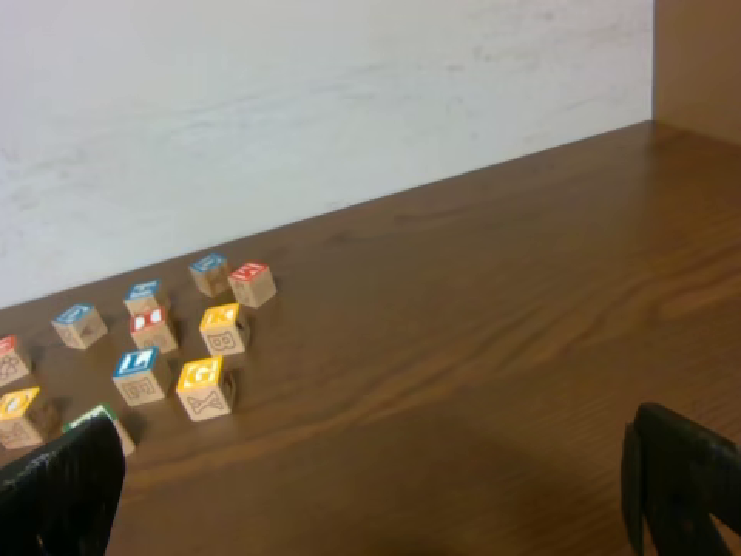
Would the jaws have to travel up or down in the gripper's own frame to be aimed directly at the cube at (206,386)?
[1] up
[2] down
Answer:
[2] down
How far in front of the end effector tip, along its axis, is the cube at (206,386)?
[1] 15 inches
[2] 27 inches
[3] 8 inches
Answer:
[3] 8 inches
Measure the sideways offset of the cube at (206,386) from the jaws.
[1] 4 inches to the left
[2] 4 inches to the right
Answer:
[1] 4 inches to the left
